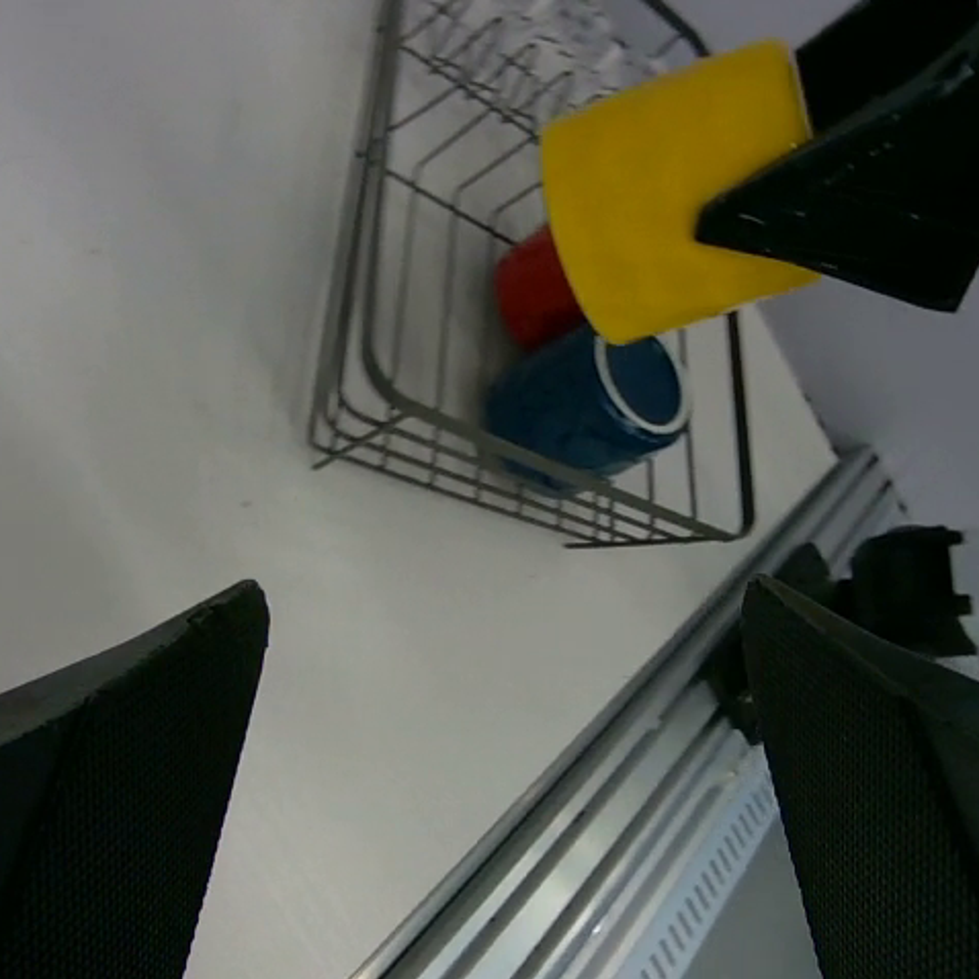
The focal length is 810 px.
end effector to the red mug axial:
313 mm
lateral move to align with the red mug:
right: 22 mm
